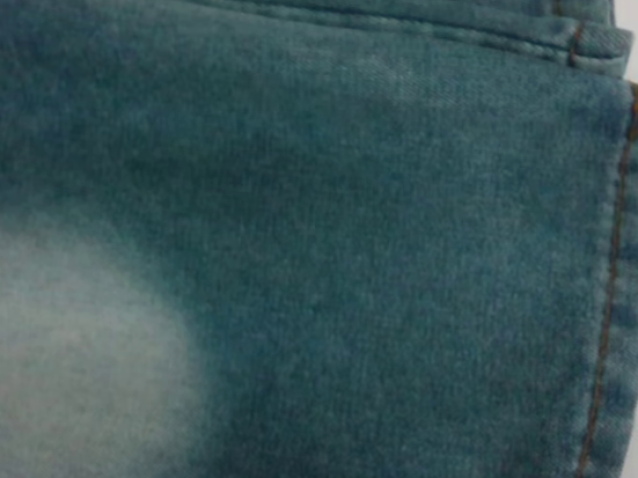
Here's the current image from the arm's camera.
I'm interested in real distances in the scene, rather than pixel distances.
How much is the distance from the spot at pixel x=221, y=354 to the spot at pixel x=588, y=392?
Approximately 4 inches.
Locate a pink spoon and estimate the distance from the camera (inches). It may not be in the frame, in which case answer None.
None
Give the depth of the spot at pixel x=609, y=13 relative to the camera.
Approximately 9 inches.
